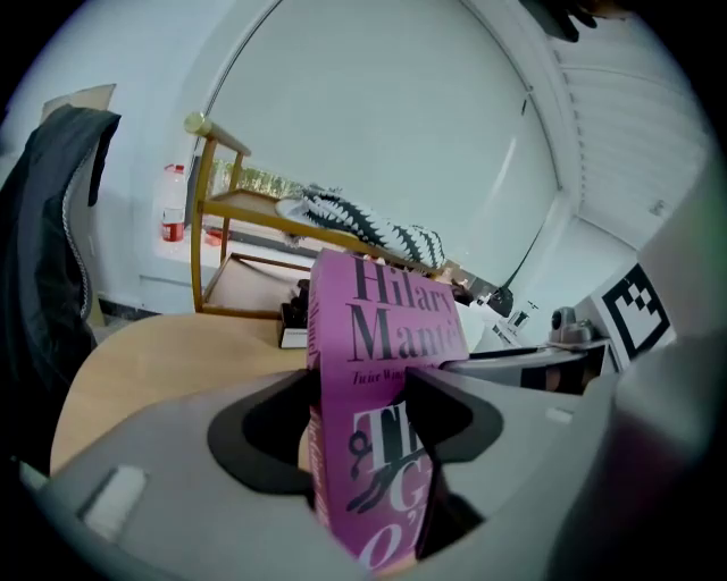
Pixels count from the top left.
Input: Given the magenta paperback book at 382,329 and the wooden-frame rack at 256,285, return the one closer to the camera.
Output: the magenta paperback book
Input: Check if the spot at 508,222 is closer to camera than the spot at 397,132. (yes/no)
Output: no
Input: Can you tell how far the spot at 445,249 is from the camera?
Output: roughly 1150 mm
